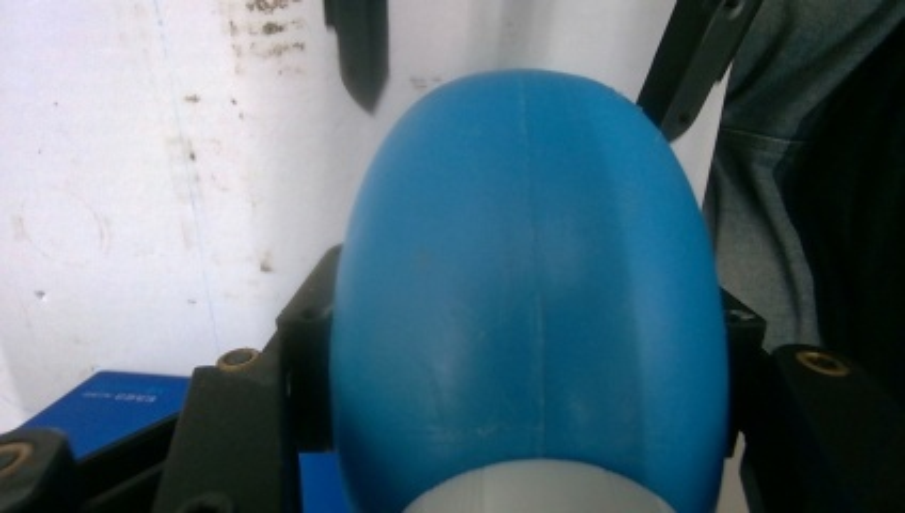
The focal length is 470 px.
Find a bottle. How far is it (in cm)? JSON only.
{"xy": [521, 289], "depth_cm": 6.3}
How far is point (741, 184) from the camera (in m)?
0.373
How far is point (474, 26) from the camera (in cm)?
23.7
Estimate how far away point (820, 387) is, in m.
0.067
